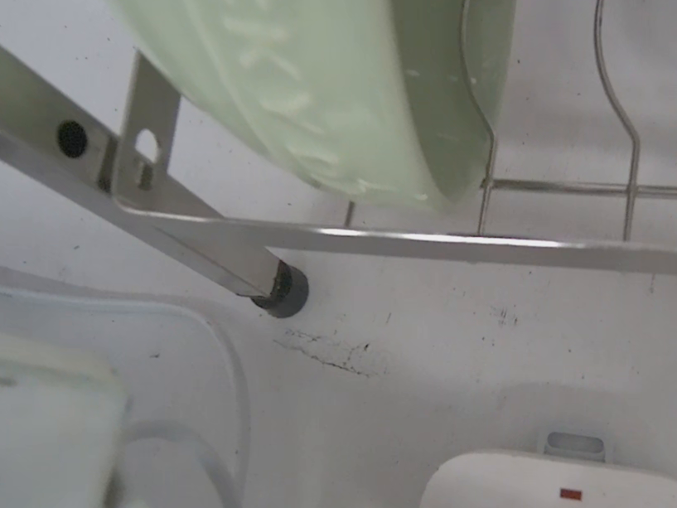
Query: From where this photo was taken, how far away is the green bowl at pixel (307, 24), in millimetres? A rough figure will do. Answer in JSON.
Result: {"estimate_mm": 69}
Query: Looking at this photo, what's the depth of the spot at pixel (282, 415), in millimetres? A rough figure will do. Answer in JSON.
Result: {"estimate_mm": 183}
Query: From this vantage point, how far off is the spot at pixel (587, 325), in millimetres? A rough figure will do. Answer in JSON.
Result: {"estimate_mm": 158}
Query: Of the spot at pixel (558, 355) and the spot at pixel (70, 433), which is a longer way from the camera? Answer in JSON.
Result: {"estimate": "spot at pixel (558, 355)"}
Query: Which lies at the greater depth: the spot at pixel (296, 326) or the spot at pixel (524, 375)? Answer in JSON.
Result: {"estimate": "spot at pixel (296, 326)"}
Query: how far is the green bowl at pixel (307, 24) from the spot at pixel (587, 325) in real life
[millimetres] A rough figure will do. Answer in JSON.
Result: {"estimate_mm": 127}
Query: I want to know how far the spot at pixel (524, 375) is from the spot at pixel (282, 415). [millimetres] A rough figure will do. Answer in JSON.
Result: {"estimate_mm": 79}
